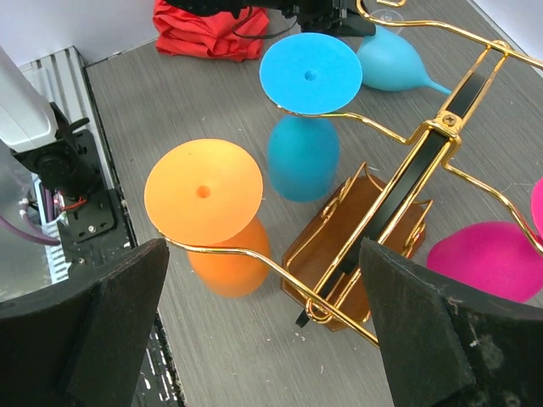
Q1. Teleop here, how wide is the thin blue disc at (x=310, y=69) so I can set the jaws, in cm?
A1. About 7.5cm

